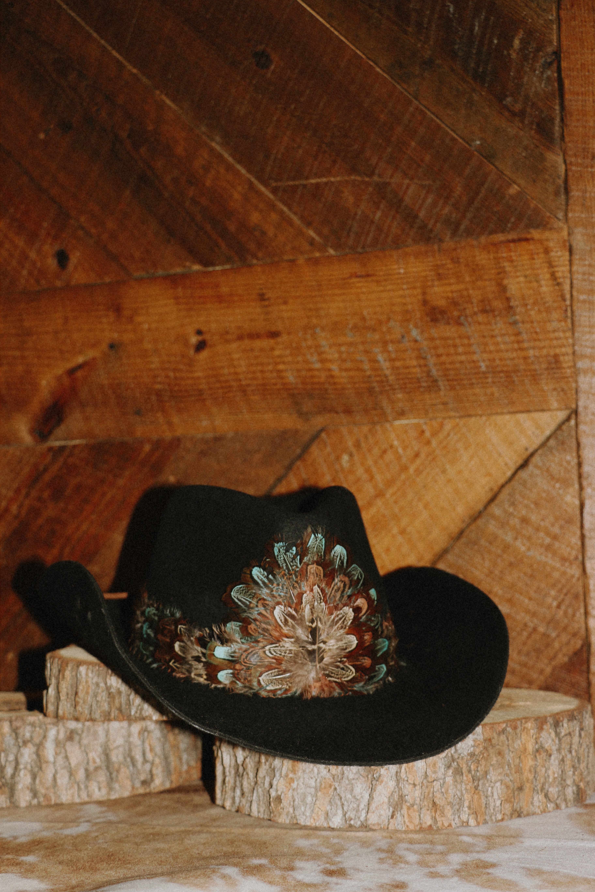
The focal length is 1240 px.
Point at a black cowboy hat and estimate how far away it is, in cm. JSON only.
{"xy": [293, 632], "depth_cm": 89.2}
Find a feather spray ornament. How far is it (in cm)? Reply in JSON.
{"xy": [281, 629], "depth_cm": 89.0}
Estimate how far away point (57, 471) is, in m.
1.167
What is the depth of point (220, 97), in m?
1.121
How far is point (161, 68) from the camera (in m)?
1.133
